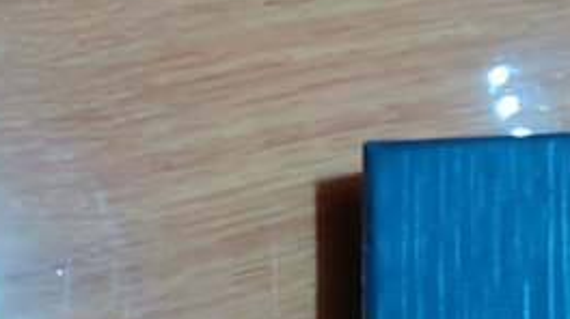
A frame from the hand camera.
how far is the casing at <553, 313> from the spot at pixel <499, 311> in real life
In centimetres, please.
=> Approx. 0.9 centimetres
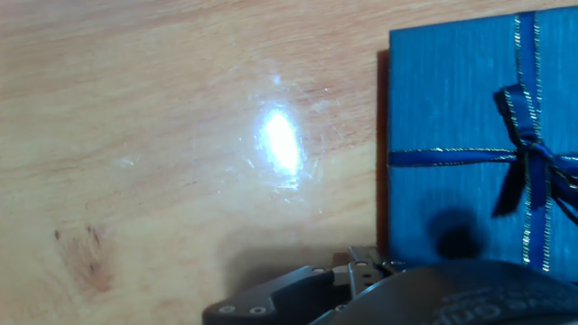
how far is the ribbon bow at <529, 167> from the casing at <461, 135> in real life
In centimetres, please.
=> Approx. 3.8 centimetres
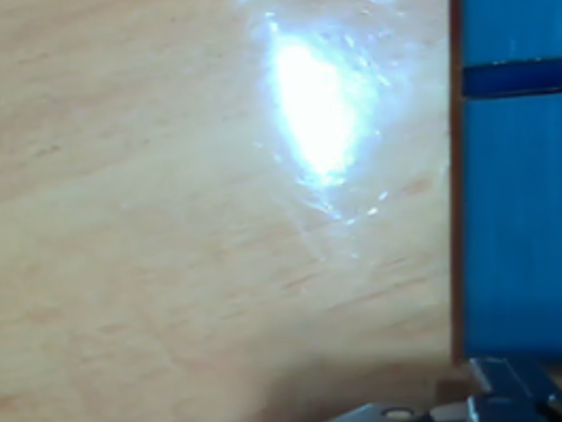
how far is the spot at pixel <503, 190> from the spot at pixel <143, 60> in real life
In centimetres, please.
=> Approx. 11.4 centimetres
